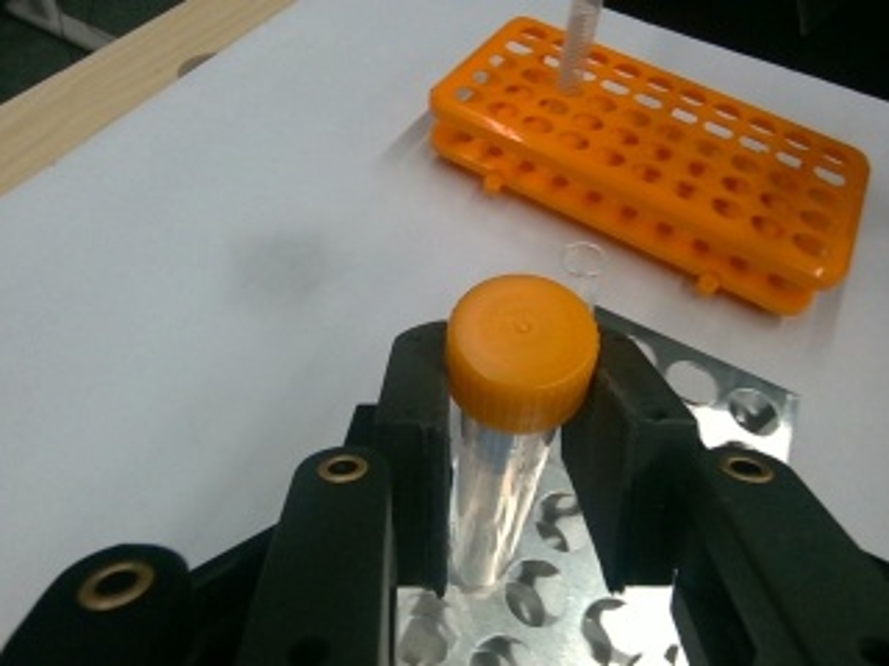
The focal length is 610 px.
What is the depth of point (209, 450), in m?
0.26
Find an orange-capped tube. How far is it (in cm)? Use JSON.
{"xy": [523, 337], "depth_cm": 8.7}
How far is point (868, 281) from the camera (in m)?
0.36
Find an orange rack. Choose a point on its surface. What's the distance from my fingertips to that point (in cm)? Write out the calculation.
Where the fingertips would meet: pixel (504, 373), depth ≈ 11.4 cm
Orange rack: pixel (695, 176), depth ≈ 34.2 cm
Forward = object depth - fingertip depth = 34.2 - 11.4 = 22.8 cm
Right of the fingertips ≈ 12.8 cm
Down from the fingertips ≈ -9.7 cm
Distance = √(forward² + right² + down²) = √(22.8² + 12.8² + (-9.7)²) = 27.9 cm
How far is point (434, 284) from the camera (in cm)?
32.8
